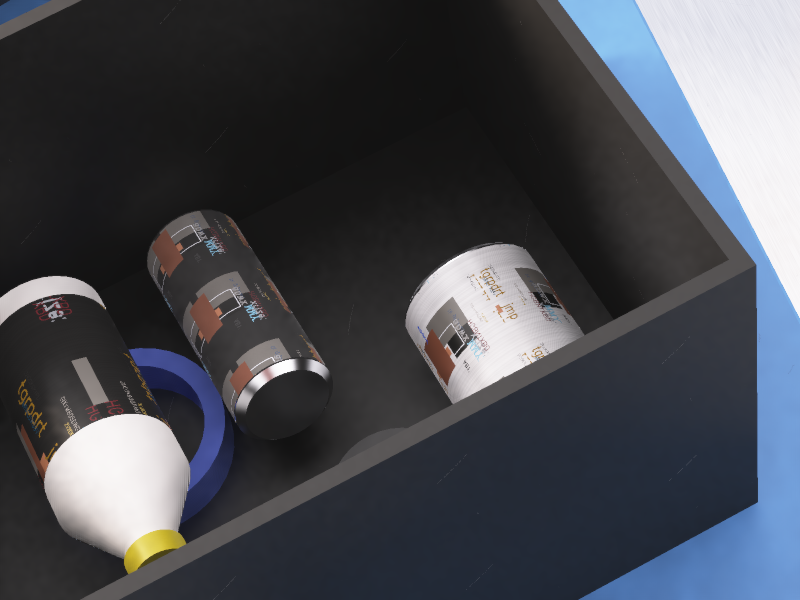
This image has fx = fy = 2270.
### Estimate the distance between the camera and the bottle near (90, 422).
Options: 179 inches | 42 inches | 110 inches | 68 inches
42 inches

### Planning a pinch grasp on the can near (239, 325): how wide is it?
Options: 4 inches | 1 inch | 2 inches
2 inches

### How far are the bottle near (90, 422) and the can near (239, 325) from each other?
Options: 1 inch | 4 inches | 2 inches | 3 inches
4 inches

